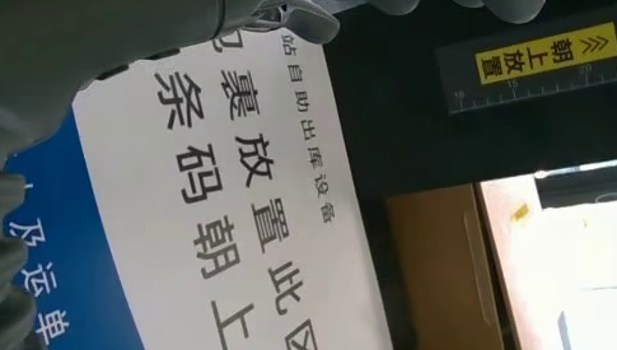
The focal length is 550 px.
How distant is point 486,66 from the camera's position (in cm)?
35.3

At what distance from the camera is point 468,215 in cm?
43.3

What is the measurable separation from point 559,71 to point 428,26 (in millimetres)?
95

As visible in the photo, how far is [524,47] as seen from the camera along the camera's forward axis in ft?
1.106

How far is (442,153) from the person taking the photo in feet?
1.263

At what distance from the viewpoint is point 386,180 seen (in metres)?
0.414

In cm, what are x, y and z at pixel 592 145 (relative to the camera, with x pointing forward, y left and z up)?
(33.1, -18.3, 1.8)

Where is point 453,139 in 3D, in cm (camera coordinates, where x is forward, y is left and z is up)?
(37.8, -10.3, 2.5)

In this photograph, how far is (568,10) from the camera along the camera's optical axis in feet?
1.041

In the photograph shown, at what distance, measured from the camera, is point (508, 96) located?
35.0 centimetres

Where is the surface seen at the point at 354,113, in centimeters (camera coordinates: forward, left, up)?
(41.6, -3.6, 4.7)

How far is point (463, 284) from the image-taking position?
1.462ft

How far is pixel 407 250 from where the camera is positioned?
465 millimetres
